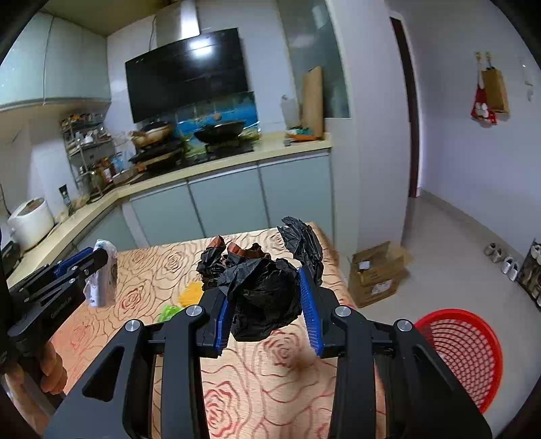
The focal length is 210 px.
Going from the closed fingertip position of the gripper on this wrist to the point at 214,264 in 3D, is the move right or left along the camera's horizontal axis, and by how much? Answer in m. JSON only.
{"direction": "left", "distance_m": 0.035}

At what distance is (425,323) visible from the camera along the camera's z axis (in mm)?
216

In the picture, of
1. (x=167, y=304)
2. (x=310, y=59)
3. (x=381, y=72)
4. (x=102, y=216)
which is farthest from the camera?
(x=310, y=59)

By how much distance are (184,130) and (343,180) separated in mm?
1150

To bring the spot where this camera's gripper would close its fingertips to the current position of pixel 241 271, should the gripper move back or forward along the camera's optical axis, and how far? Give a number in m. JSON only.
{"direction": "back", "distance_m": 0.029}

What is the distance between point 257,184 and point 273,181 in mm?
81

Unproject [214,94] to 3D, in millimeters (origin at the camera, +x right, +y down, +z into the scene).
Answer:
(-360, -852, 1170)

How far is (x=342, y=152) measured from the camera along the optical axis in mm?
892

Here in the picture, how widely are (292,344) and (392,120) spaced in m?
0.912

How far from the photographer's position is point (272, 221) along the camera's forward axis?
114.1 centimetres

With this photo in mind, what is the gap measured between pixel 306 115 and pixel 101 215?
1.219 m

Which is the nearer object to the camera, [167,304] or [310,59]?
[167,304]

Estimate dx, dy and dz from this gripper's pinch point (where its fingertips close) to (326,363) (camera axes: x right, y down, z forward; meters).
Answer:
(0.070, 0.140, 0.079)

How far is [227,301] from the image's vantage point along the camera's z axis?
8.7 cm

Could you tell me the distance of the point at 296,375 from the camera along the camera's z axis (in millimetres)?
201

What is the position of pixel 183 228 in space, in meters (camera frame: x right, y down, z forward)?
(-0.466, 0.037, 1.077)

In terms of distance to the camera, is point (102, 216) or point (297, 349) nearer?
point (297, 349)

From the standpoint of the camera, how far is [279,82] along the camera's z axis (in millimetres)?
1273

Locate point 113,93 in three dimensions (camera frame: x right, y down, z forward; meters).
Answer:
(-1.215, -1.005, 1.048)

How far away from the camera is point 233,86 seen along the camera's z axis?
3.814ft

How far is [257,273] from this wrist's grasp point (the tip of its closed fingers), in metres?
0.030

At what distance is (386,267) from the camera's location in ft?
2.935

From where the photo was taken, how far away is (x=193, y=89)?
3.678 feet

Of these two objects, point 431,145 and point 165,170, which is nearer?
point 165,170

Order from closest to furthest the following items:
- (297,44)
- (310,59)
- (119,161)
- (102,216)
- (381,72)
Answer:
(381,72) → (102,216) → (310,59) → (297,44) → (119,161)

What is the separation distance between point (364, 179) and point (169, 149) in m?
1.013

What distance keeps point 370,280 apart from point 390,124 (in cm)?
72.9
